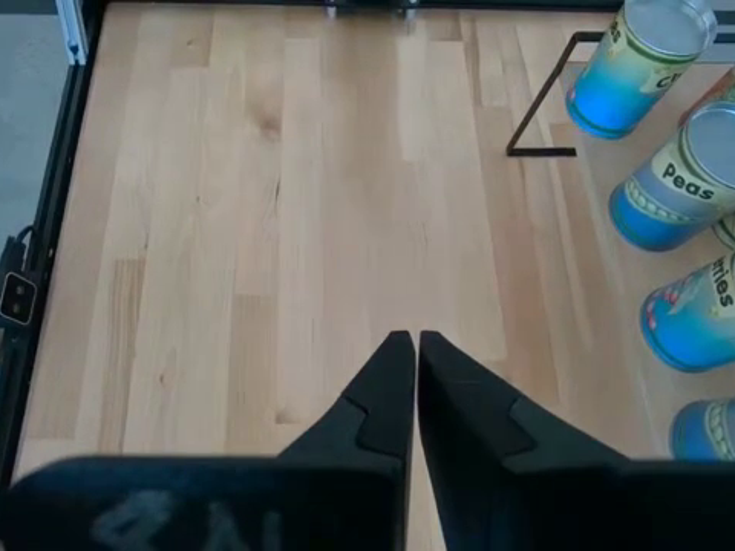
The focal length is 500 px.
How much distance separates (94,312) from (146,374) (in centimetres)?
8.7

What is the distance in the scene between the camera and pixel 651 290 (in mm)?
389

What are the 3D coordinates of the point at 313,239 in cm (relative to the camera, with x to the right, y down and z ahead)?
(-6.0, -4.0, 54.4)

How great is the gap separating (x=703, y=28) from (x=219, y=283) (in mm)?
469

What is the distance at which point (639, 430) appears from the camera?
49.8 centimetres

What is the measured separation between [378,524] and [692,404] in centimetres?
40.1

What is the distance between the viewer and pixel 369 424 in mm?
64

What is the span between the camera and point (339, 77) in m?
0.63

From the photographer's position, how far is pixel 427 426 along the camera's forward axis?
0.09 metres

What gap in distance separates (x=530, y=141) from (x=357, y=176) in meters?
0.22

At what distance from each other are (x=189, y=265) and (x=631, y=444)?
0.49 m

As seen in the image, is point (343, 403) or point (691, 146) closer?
point (343, 403)

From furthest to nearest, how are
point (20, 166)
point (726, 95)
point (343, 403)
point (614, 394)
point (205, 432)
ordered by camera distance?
point (20, 166)
point (614, 394)
point (205, 432)
point (726, 95)
point (343, 403)

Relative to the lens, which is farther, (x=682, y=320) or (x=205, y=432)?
(x=205, y=432)

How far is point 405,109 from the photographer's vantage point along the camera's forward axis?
61.5cm

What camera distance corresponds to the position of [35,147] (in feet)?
4.69

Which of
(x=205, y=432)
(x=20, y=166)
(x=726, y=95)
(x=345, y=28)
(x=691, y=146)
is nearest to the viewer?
(x=691, y=146)

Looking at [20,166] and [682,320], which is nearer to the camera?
[682,320]

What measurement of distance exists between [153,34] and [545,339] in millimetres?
609

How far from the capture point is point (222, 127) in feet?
1.92

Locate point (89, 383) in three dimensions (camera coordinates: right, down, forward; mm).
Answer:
(-270, 105, 472)

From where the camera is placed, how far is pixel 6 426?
1.474 ft

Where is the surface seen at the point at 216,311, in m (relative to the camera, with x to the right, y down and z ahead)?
(-0.156, 0.037, 0.507)
